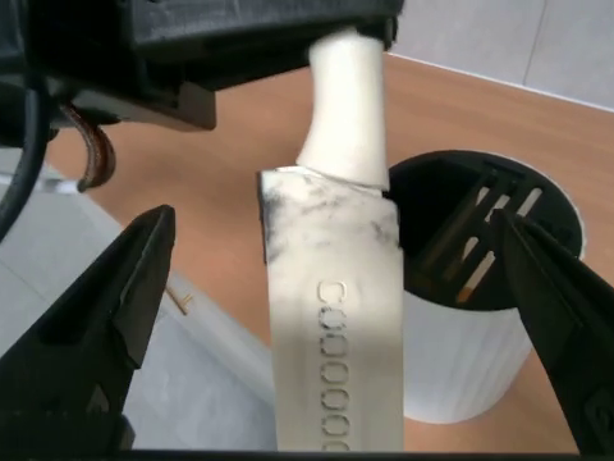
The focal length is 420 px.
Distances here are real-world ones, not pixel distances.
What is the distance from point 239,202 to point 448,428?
0.39 meters

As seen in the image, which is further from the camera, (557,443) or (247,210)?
(247,210)

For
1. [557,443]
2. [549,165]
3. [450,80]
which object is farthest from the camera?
[450,80]

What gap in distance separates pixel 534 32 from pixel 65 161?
0.79 meters

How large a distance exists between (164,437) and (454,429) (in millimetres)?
1086

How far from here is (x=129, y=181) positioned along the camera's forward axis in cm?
67.9

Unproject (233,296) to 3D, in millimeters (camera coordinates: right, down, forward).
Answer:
(-87, 77, 489)

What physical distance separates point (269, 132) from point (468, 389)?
51.5 cm

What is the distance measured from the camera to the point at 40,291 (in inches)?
39.64

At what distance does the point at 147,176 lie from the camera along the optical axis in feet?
2.24

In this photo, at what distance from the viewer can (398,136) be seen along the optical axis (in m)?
0.64

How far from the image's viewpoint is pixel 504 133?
1.984 ft

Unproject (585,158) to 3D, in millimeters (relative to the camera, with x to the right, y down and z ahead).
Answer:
(365, -95, 546)

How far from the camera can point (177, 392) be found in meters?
1.27

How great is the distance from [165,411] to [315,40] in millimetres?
1318

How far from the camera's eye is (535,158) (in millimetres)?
559

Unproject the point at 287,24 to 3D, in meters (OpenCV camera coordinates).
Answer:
(-0.007, -0.070, 0.141)

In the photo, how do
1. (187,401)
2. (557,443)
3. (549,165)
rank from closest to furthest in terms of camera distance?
1. (557,443)
2. (549,165)
3. (187,401)

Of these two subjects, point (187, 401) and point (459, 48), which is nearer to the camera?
point (459, 48)

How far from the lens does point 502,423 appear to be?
1.165ft

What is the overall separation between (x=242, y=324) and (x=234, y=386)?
2.878 ft

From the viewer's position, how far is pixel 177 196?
24.74 inches

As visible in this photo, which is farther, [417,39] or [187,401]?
[187,401]
